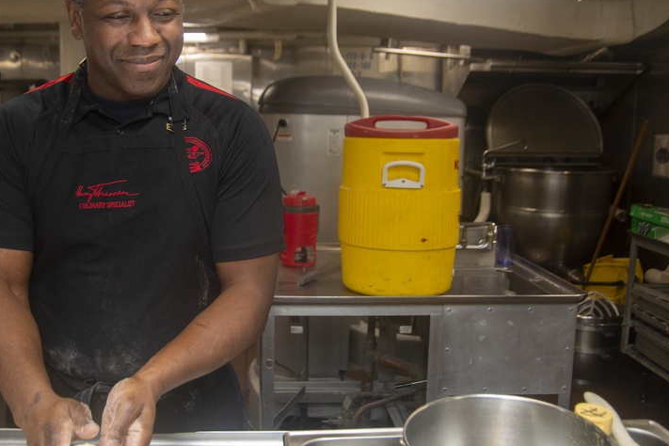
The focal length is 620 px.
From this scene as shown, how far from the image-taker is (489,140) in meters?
4.88

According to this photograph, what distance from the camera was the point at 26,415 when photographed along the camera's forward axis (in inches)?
39.4

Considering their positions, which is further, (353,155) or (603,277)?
(603,277)

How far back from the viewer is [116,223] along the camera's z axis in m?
1.32

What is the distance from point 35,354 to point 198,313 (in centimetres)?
36

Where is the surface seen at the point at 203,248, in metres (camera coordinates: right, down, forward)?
(-0.30, 0.06, 1.39)

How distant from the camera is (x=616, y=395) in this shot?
159 inches

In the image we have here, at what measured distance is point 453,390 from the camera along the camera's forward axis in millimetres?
2363

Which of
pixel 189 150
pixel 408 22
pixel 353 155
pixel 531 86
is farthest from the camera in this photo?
pixel 531 86

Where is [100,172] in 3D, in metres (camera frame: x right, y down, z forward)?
(-0.51, -0.11, 1.33)

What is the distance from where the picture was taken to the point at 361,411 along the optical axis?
256cm

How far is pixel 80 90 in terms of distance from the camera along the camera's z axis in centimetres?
137

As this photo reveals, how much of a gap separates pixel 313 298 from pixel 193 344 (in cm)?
110

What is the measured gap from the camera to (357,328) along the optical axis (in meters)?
3.36

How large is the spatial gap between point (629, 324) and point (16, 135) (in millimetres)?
3676

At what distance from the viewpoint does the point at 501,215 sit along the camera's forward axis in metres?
4.58

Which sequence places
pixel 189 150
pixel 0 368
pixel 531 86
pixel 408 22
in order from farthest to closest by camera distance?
pixel 531 86, pixel 408 22, pixel 189 150, pixel 0 368

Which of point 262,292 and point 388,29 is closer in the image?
point 262,292

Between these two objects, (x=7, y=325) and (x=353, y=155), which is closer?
(x=7, y=325)

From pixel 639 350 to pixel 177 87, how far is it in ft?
11.2

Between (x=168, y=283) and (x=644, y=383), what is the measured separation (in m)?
3.50

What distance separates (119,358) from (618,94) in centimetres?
476

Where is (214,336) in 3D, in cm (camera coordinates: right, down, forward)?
(-24, 22, 122)
